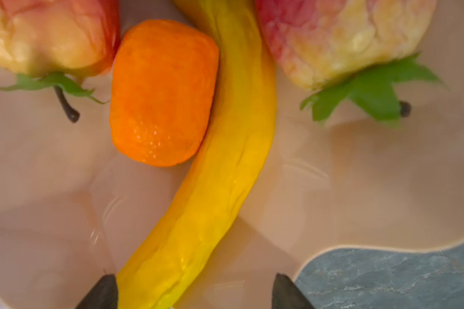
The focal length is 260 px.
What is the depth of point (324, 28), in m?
0.08
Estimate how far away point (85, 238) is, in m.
0.13
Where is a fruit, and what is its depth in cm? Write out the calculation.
Position in the image: (165, 68)
Opposite edges: (112, 83), (211, 102)
Apparent span = sqrt((211 - 112)^2 + (102 - 83)^2) = 101 px
True span ≈ 3.9 cm
Distance = focal length * true span / apparent span = 260 * 3.9 / 101 = 10.0 cm
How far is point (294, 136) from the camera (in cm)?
13.1
